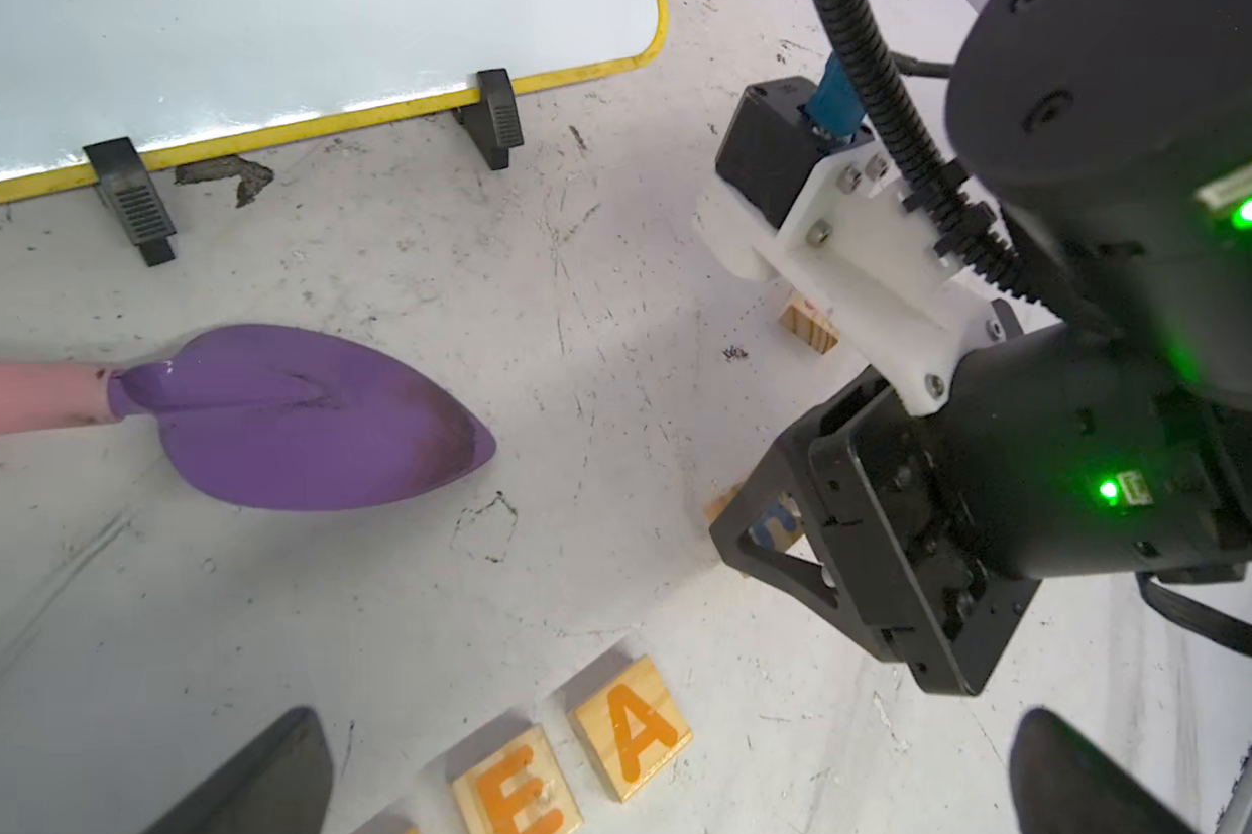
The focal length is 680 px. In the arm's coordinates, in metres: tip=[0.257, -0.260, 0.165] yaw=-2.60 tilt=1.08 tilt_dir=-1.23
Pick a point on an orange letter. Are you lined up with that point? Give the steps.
Orange letter: pixel (503, 803)
Spot straight below the gripper: (517, 794)
Offset right in the picture ~ -0.003 m
Offset up in the picture ~ -0.002 m
Picture right, in the arm's axes = (cos(yaw), sin(yaw)) = (cos(-2.60), sin(-2.60)) = (-0.857, -0.516)
Picture up, in the arm's axes = (-sin(yaw), cos(yaw)) = (0.516, -0.857)
Move = offset right * picture right + offset up * picture up = -0.003 * (-0.857, -0.516) + (-0.002) * (0.516, -0.857) = (0.002, 0.003) m
Target = tip + move = (0.257, -0.260) + (0.002, 0.003) = (0.259, -0.257) m
Distance to move = sqrt(0.002**2 + 0.003**2) = 0.004 m
Lined up (within 0.02 m)? 0.004 < 0.02, so yes
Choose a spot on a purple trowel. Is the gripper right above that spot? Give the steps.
Purple trowel: pixel (302, 420)
Spot straight below the gripper: (517, 794)
Offset right in the picture ~ -0.082 m
Offset up in the picture ~ 0.093 m
Picture right, in the arm's axes = (cos(yaw), sin(yaw)) = (cos(-2.60), sin(-2.60)) = (-0.857, -0.516)
Picture up, in the arm's axes = (-sin(yaw), cos(yaw)) = (0.516, -0.857)
Move = offset right * picture right + offset up * picture up = -0.082 * (-0.857, -0.516) + 0.093 * (0.516, -0.857) = (0.118, -0.037) m
Target = tip + move = (0.257, -0.260) + (0.118, -0.037) = (0.375, -0.297) m
Distance to move = sqrt(0.118**2 + (-0.037)**2) = 0.124 m
Lined up (within 0.02 m)? 0.124 >= 0.02, so no
